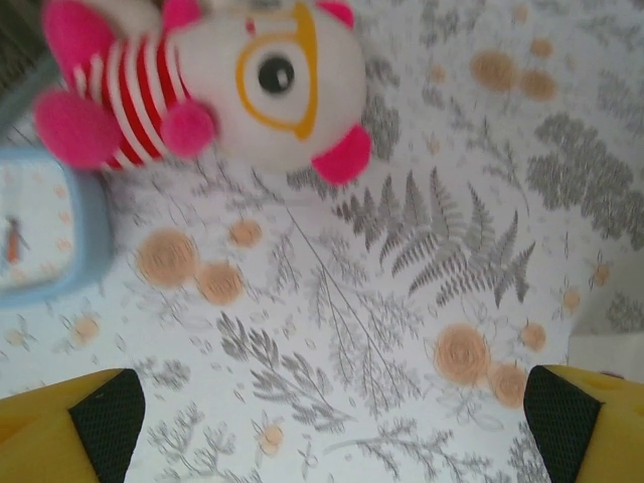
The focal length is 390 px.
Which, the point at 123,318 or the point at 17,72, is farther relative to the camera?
the point at 17,72

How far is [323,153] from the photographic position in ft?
0.791

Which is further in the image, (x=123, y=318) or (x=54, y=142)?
(x=123, y=318)

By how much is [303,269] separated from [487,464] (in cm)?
18.1

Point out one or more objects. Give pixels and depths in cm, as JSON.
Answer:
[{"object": "plush toy", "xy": [257, 81], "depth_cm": 21.2}]

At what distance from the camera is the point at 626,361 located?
290mm

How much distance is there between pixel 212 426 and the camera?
24.8cm

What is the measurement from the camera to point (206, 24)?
0.736 ft

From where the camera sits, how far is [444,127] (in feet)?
1.038

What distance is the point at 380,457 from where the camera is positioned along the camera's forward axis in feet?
0.837

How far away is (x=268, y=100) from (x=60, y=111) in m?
0.105

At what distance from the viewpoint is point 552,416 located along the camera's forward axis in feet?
0.276

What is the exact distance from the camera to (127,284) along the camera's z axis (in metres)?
0.261

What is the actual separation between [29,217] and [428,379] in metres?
0.272

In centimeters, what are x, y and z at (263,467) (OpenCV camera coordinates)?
(-3.9, 14.2, 24.6)

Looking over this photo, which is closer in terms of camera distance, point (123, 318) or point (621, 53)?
point (123, 318)

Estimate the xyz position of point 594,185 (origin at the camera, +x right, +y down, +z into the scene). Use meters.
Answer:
(0.222, -0.047, 0.320)

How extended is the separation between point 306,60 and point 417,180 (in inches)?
5.10
